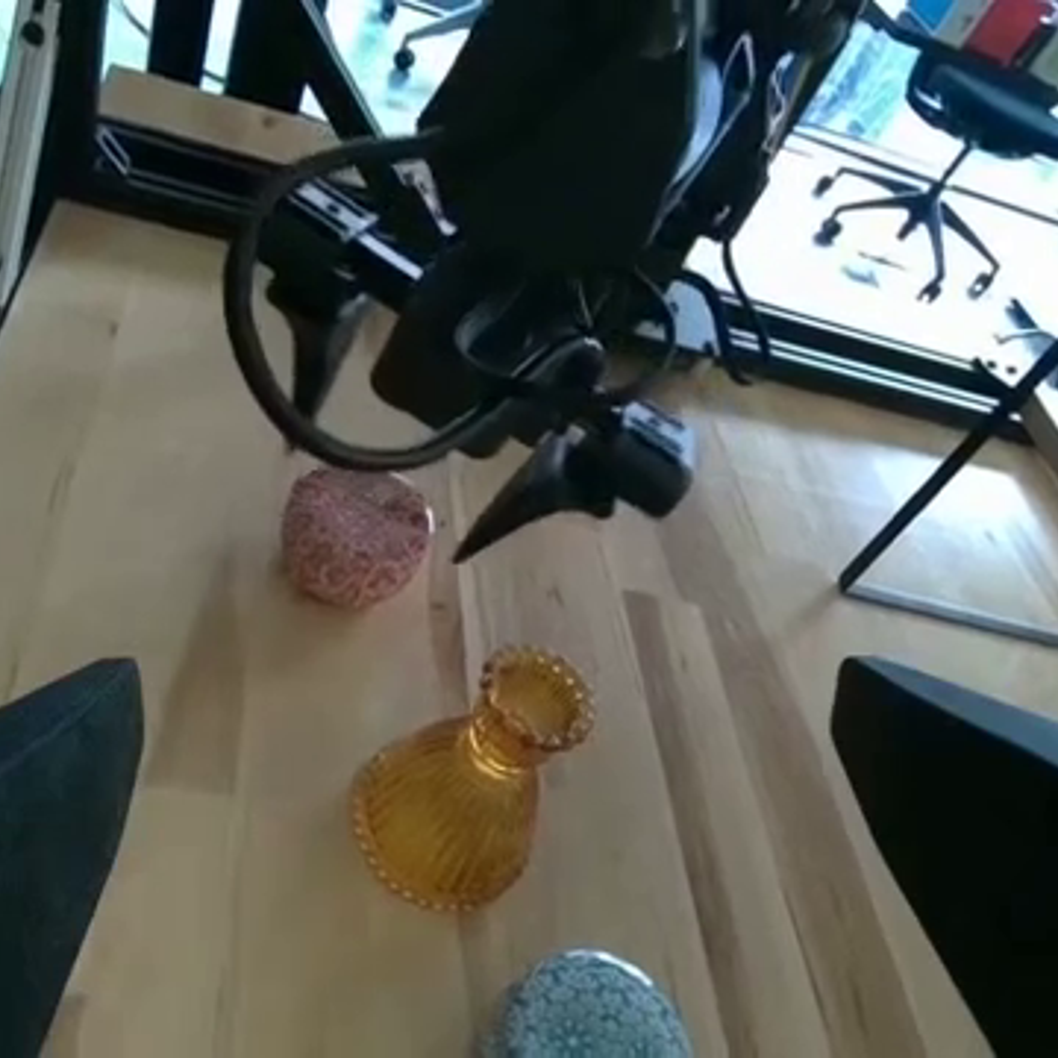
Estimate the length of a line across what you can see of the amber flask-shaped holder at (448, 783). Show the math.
Physical size ~ 5.6 cm
Opposite edges: (434, 724), (531, 839)
Apparent size = sqrt((531 - 434)**2 + (839 - 724)**2) = 150 px
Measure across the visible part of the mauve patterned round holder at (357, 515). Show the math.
Physical size ~ 6.2 cm
Opposite edges: (283, 537), (430, 537)
Apparent size = 430 - 283 = 147 px
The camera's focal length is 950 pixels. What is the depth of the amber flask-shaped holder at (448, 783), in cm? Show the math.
Distance from the camera = focal length * physical size / apparent size = 950 * 5.6 / 150 = 35.5 cm
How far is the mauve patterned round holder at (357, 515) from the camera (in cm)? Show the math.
Distance from the camera = focal length * physical size / apparent size = 950 * 6.2 / 147 = 40.1 cm
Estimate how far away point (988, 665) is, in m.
0.53
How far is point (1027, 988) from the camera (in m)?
0.08
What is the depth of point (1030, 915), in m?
0.08
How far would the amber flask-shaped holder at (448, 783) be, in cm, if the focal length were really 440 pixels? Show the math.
Distance from the camera = focal length * physical size / apparent size = 440 * 5.6 / 150 = 16.4 cm
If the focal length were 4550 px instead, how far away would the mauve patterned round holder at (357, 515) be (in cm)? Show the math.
Distance from the camera = focal length * physical size / apparent size = 4550 * 6.2 / 147 = 191.9 cm
